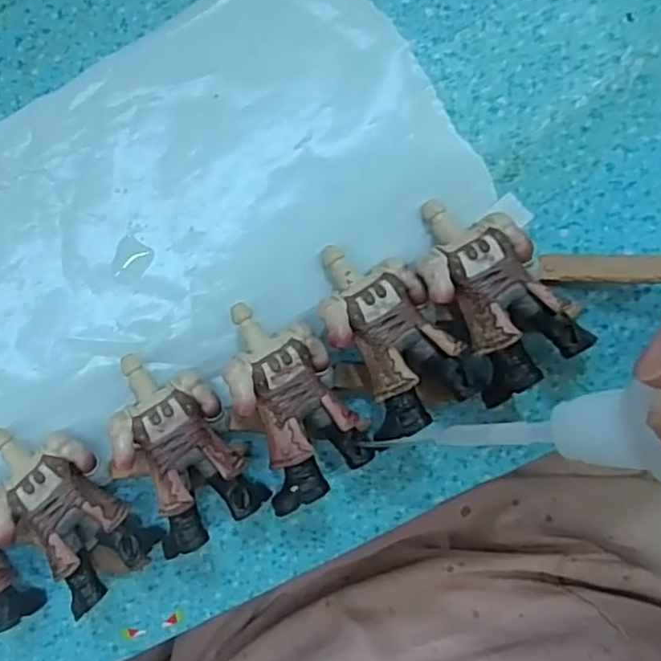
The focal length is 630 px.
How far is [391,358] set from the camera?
0.629 feet

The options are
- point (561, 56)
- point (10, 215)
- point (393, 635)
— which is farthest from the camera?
point (393, 635)

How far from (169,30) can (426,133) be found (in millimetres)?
90

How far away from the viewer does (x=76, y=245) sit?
0.198 meters

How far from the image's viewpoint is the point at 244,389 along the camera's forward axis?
0.182 metres

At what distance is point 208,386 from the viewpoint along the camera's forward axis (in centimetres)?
19.6

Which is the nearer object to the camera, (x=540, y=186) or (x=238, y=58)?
(x=238, y=58)

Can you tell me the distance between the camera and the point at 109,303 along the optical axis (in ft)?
0.660

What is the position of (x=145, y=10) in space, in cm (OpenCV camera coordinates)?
(-6.0, -10.5, 19.2)

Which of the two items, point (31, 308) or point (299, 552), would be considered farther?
point (299, 552)

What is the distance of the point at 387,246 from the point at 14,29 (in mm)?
142

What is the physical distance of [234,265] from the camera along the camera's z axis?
20.4 centimetres

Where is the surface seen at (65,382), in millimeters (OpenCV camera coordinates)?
(-90, 18, 200)

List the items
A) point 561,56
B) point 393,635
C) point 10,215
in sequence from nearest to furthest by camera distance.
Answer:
point 10,215 → point 561,56 → point 393,635

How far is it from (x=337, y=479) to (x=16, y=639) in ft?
0.405

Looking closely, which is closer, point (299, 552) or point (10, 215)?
point (10, 215)

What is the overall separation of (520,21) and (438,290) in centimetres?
9.1

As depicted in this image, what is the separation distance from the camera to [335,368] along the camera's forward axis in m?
0.209

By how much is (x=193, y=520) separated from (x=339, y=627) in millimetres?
148

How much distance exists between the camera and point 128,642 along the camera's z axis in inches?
8.35

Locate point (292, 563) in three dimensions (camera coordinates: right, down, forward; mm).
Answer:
(-15, 78, 218)

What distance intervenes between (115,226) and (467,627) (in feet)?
0.804

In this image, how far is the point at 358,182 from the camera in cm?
20.5
